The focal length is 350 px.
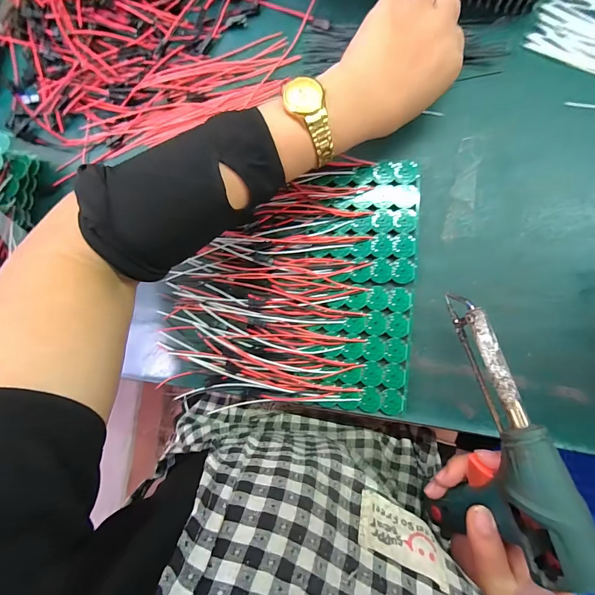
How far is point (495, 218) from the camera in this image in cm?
29.9

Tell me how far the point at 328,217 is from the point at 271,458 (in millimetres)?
200

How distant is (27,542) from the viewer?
0.133 meters

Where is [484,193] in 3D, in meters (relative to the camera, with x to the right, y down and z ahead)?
(0.163, -0.090, 0.303)

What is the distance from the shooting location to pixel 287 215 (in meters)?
0.315

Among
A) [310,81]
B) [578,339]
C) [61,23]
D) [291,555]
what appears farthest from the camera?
[61,23]

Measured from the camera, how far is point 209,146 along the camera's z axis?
222mm

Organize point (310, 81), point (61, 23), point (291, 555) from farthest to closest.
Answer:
point (61, 23) > point (310, 81) > point (291, 555)

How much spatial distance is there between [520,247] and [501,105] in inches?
5.00

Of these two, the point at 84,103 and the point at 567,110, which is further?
the point at 84,103

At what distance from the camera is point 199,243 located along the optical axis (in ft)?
0.822

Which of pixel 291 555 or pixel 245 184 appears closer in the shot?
pixel 291 555

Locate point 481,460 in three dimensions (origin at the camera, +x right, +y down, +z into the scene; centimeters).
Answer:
(13.8, 12.2, 26.1)

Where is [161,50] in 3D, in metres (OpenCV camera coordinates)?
(-0.131, -0.237, 0.335)

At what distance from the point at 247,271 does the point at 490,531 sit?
267 millimetres

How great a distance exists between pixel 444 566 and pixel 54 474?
0.736ft

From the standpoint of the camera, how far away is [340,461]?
252 mm

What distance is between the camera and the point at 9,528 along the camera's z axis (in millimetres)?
132

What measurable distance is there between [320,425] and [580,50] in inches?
16.13

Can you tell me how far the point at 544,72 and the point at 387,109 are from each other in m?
0.166

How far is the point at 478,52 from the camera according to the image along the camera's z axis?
0.308m

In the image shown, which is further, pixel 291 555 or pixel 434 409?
pixel 434 409

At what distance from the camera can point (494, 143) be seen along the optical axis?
1.002ft
